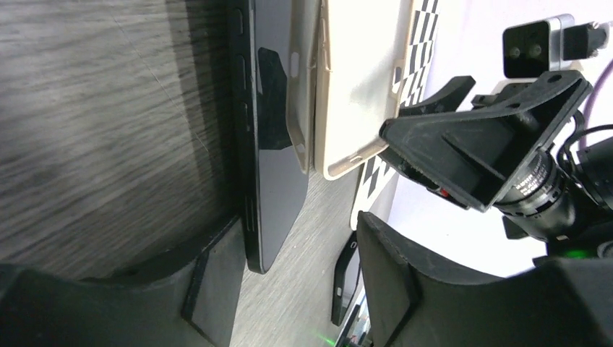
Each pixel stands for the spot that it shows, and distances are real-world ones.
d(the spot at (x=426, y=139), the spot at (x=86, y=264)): 17 centimetres
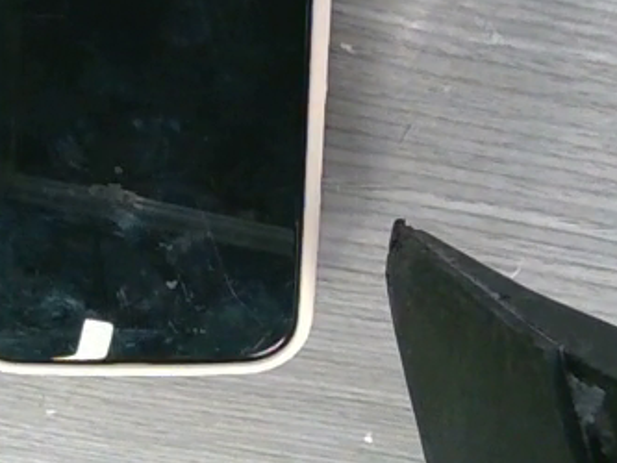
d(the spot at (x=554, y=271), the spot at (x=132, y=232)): 9 centimetres
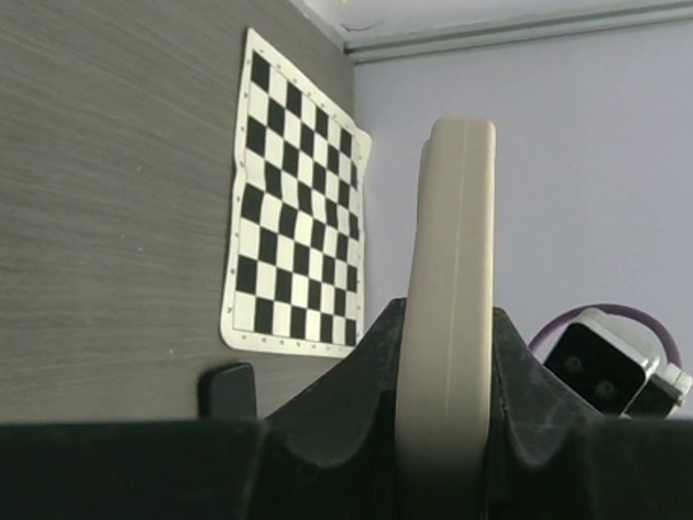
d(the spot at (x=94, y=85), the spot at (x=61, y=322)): 18 centimetres
